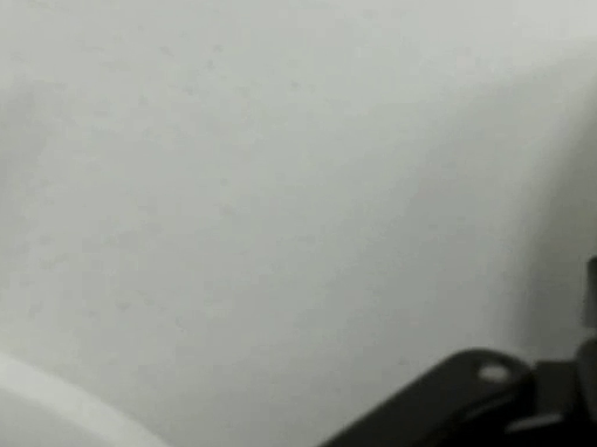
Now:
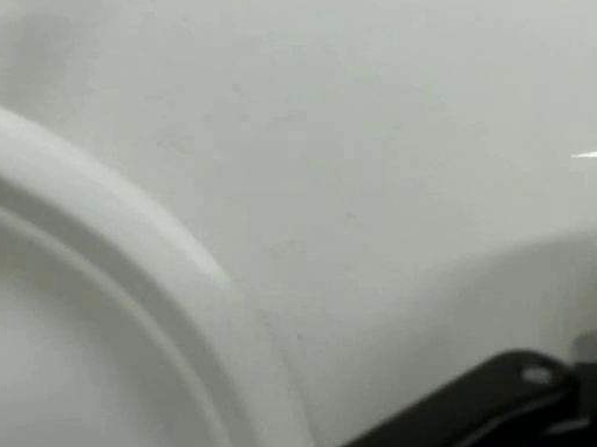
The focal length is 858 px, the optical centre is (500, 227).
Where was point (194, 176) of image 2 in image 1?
[178, 347]
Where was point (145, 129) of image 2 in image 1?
[103, 292]
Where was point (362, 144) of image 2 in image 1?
[412, 273]
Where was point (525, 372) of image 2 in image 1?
on the gripper
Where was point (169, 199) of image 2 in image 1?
[142, 385]
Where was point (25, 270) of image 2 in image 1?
out of view
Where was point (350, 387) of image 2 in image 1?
out of view
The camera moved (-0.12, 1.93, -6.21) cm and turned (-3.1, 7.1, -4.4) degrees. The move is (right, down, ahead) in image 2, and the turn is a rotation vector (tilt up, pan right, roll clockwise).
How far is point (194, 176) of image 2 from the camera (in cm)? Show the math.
In image 1: (178, 347)
Lens distortion: small
Corrected for the turn = (178, 347) rotated by (3.1, -7.1, 4.4) degrees = (45, 275)
Parallax in x = 45 − 194 = -149 px
Pixels from centre = 45 − 500 = -455 px
Depth = (focal length × move right − pixels from centre × move ahead) ÷ parallax = (858 × (-0.12) − (-455) × (-6.21)) ÷ (-149) = (-102.96 − 2825.55) ÷ (-149) = -2928.51 ÷ (-149) = 19.7 cm
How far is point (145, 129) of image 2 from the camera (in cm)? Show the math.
In image 1: (103, 292)
Lens distortion: small
Corrected for the turn = (103, 292) rotated by (3.1, -7.1, 4.4) degrees = (-36, 211)
Parallax in x = -36 − 145 = -181 px
Pixels from centre = -36 − 500 = -536 px
Depth = (focal length × move right − pixels from centre × move ahead) ÷ parallax = (858 × (-0.12) − (-536) × (-6.21)) ÷ (-181) = (-102.96 − 3328.56) ÷ (-181) = -3431.52 ÷ (-181) = 19.0 cm
